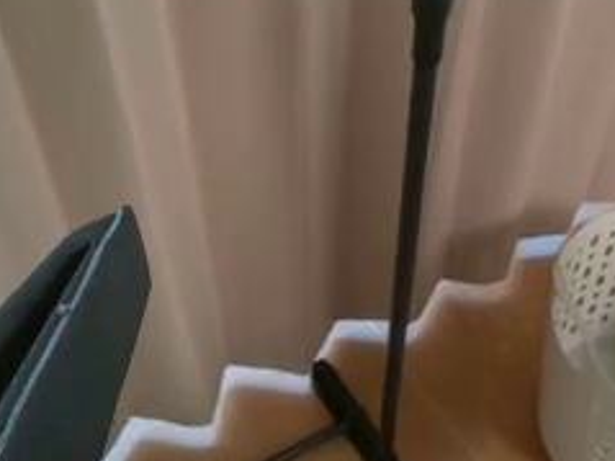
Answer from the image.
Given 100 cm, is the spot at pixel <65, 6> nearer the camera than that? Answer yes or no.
yes
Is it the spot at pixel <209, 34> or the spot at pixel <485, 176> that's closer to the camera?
the spot at pixel <209, 34>
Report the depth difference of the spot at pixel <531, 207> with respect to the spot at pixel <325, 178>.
32.9 cm
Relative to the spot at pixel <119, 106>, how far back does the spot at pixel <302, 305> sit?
40.7 cm
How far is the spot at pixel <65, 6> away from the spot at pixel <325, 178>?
43.2 cm
